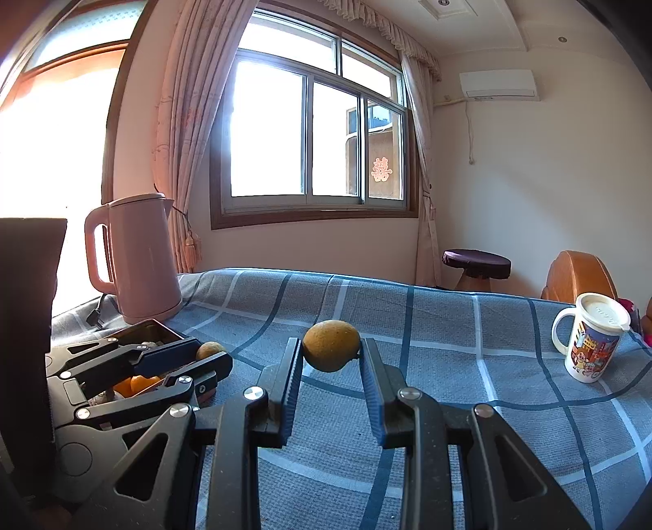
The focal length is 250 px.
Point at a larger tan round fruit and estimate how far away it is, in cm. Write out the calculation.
Position in the image: (331, 343)
Opposite edges: (307, 361), (354, 327)
Size in the image = √((354 - 307)² + (361 - 327)²) = 58 px
Real size ≈ 2.7 cm
Depth = focal length × real size / size in the image = 250 × 2.7 / 58 = 11.6 cm
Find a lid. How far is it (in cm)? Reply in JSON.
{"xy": [146, 195], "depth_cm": 32.3}
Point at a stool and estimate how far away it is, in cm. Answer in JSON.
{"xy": [481, 266], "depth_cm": 164.7}
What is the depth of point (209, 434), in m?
0.063
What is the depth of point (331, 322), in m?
0.120
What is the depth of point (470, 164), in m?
1.953
